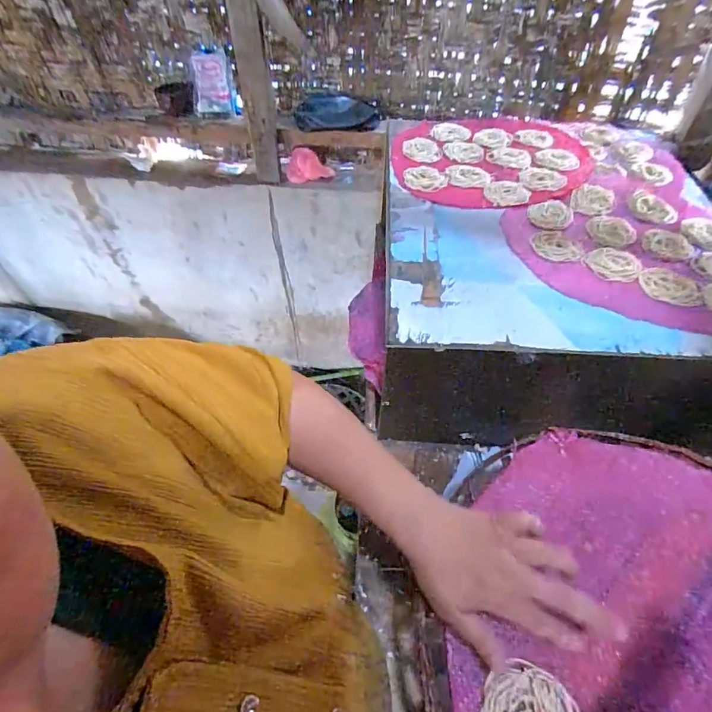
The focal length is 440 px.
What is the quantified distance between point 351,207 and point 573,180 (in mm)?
558

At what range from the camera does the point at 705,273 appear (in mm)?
600

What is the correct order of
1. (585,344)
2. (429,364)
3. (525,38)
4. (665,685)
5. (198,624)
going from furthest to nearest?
(525,38) → (429,364) → (585,344) → (665,685) → (198,624)

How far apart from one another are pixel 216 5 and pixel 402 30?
41.6 centimetres

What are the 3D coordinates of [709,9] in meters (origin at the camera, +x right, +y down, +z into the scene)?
(0.713, -0.699, 0.887)

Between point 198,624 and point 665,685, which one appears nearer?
point 198,624

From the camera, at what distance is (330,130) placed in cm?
105.2

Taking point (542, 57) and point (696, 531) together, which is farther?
point (542, 57)

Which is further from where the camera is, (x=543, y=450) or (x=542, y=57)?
(x=542, y=57)

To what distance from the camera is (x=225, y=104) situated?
3.565 feet

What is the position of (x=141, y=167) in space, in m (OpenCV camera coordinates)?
(-0.568, -0.499, 1.162)

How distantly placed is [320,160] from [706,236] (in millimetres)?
908

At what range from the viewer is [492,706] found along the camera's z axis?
33.2 centimetres

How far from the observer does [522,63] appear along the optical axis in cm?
102.3

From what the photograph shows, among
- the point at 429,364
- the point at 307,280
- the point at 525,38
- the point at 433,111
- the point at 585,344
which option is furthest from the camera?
the point at 307,280

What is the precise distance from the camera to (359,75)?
105.8cm

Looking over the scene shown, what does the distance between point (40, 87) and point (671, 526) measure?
152.6 cm

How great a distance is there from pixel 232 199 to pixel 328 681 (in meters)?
1.142

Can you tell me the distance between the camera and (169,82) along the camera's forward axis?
1084 mm

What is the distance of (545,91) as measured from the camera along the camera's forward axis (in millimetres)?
1049

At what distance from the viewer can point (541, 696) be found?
33.2cm

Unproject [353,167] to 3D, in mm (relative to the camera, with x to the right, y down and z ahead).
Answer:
(-6, -515, 1199)

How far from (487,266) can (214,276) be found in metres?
1.004
